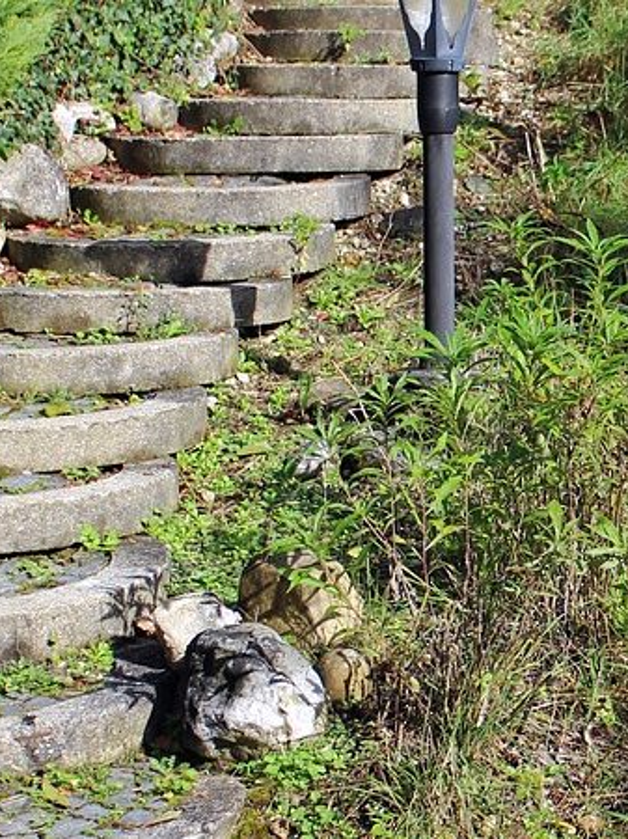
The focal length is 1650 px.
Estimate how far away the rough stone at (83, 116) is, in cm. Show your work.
Edge pixels: (54, 125), (110, 112)
True size ≈ 29.4 cm
Size in pixels = sqrt((110 - 54)^2 + (125 - 112)^2) = 57 px
Depth = focal length * true size / size in pixels = 1650 * 29.4 / 57 = 851.1 cm
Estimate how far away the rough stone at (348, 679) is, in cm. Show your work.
Edge pixels: (344, 647), (344, 705)
True size ≈ 16.9 cm
Size in pixels = 705 - 647 = 58 px
Depth = focal length * true size / size in pixels = 1650 * 16.9 / 58 = 480.8 cm
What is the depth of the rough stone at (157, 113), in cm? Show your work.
Edge pixels: (132, 106), (178, 106)
True size ≈ 24.4 cm
Size in pixels = 178 - 132 = 46 px
Depth = focal length * true size / size in pixels = 1650 * 24.4 / 46 = 875.2 cm
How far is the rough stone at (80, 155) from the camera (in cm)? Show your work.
Edge pixels: (60, 155), (108, 155)
True size ≈ 24.6 cm
Size in pixels = 108 - 60 = 48 px
Depth = focal length * true size / size in pixels = 1650 * 24.6 / 48 = 845.6 cm
